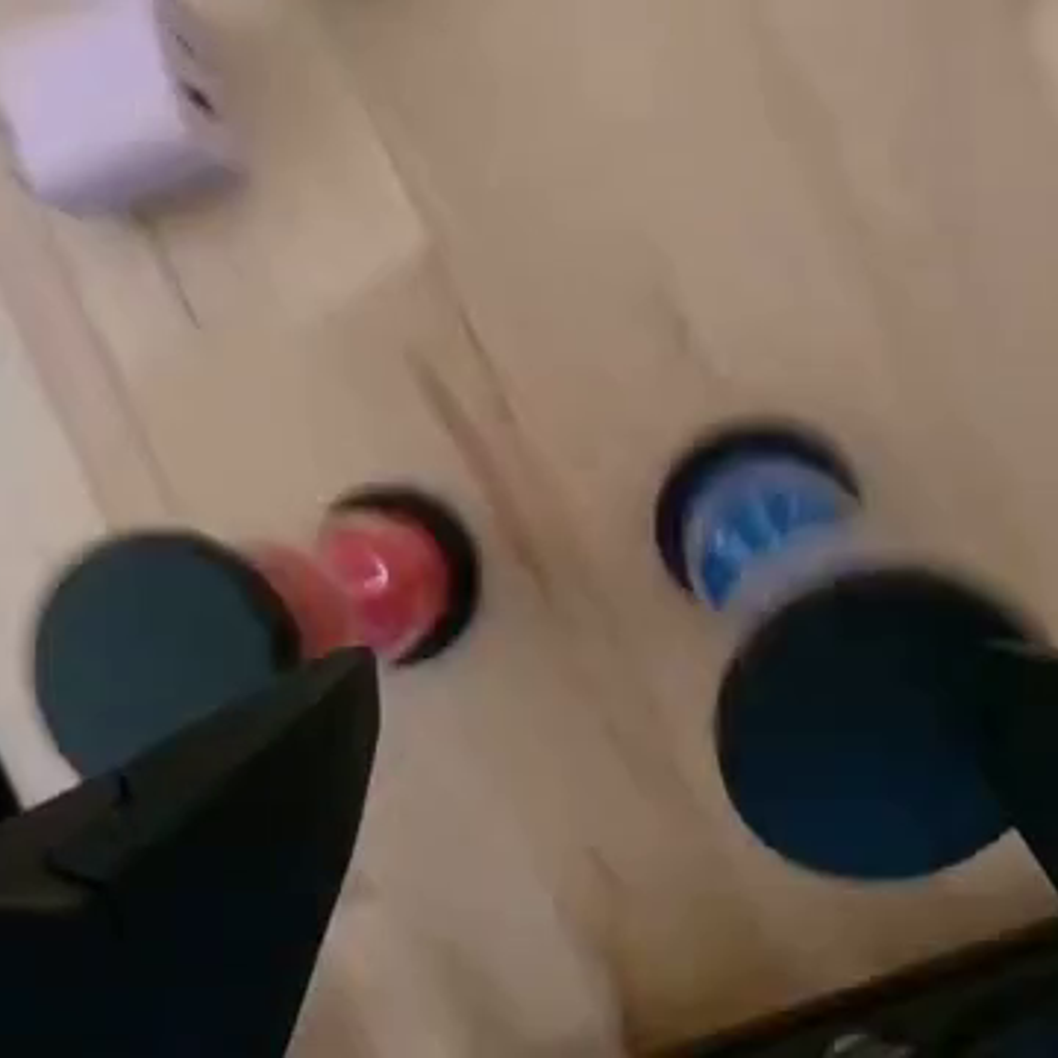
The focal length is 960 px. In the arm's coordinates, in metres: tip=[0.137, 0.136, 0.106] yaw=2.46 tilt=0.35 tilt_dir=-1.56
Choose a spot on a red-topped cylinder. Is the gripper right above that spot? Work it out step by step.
Red-topped cylinder: at (371, 577)
Where the gripper would land: (757, 559)
Offset right in the picture ≈ -0.078 m
Offset up in the picture ≈ 0.000 m
Picture right, in the arm's axes = (cos(yaw), sin(yaw)) = (cos(2.46), sin(2.46)) = (-0.777, 0.630)
Picture up, in the arm's axes = (-sin(yaw), cos(yaw)) = (-0.630, -0.777)
Move = offset right × picture right + offset up × picture up = -0.078 × (-0.777, 0.630) + 0.000 × (-0.630, -0.777) = (0.061, -0.049) m
New position = tip + move = (0.137, 0.136) + (0.061, -0.049) = (0.198, 0.087) m
Length of the move = √(0.061² + (-0.049)²) = 0.078 m
Lined up (within 0.02 m)? 0.078 ≥ 0.02, so no
